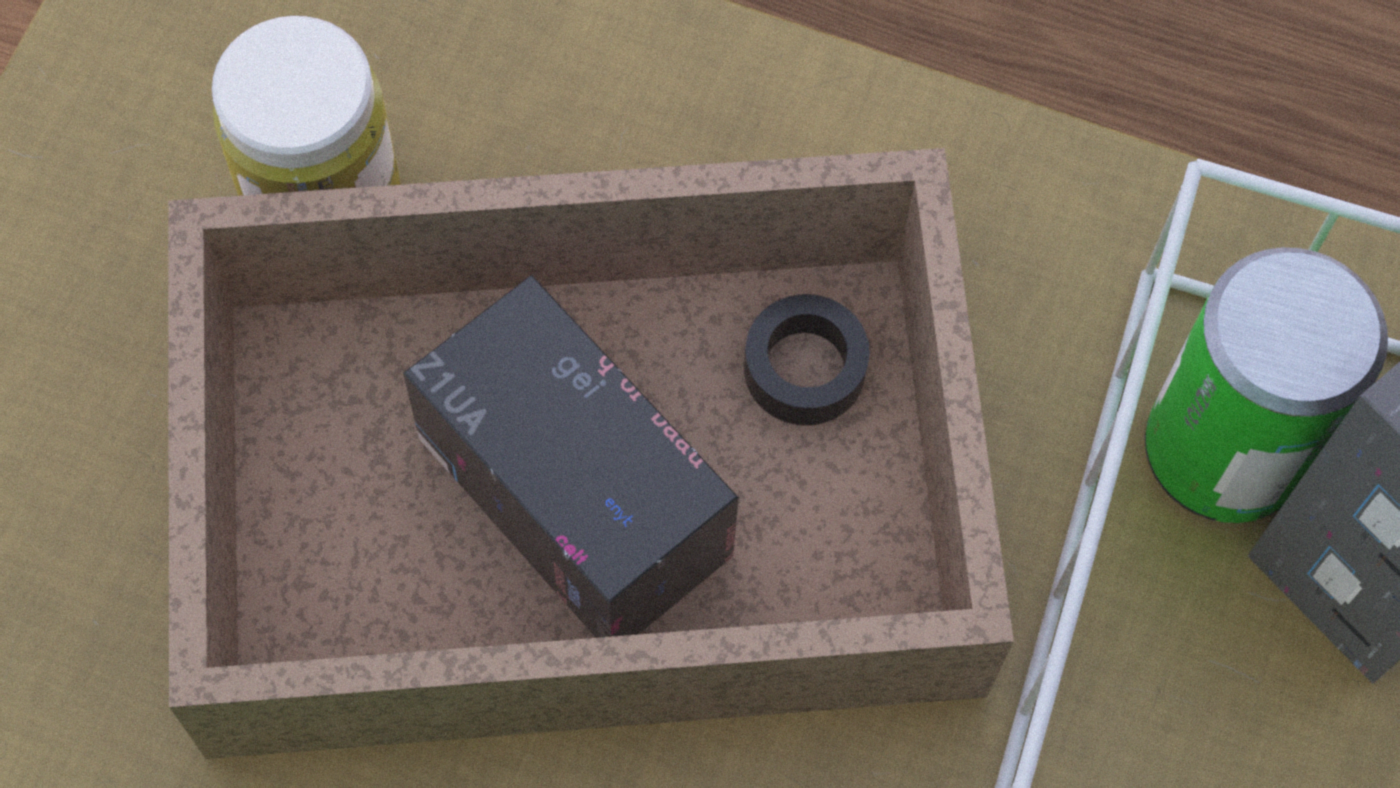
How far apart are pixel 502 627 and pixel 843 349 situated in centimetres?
17.7

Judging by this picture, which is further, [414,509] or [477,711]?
[414,509]

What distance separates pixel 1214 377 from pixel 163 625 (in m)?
0.411

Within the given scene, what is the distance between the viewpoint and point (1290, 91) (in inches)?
70.96

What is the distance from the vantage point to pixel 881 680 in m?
0.899

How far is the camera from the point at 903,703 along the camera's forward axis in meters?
0.932

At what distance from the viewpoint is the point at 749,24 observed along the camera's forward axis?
41.27 inches

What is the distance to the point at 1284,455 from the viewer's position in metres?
0.890

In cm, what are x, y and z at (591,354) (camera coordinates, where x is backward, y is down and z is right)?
(-90.9, -1.5, -4.1)

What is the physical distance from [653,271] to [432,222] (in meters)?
0.103

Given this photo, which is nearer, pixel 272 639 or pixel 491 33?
pixel 272 639

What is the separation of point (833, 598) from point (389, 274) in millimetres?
220

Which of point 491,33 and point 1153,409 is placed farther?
point 491,33

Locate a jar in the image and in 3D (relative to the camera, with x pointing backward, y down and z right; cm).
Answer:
(301,110), at (-92.0, -10.8, -15.2)

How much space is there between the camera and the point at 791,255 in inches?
38.92

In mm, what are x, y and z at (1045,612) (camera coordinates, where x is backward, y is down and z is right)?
(-943, 85, 135)

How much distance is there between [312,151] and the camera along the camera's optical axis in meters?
0.917

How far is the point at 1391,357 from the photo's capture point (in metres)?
0.993
